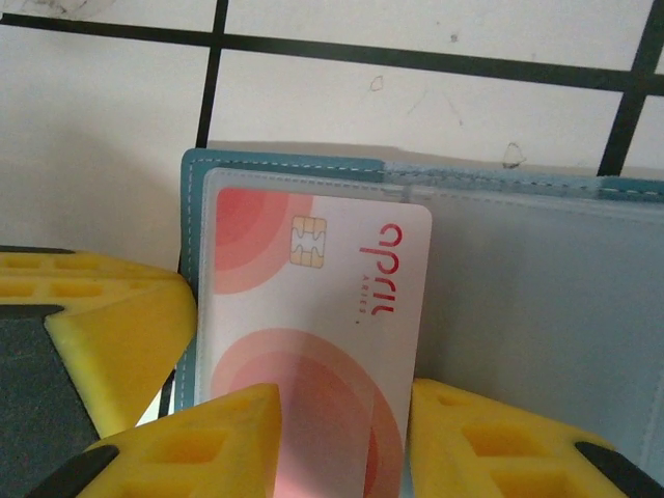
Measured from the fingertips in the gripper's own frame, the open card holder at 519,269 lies 3.6 centimeters right, 3.2 centimeters up and 0.6 centimeters forward.
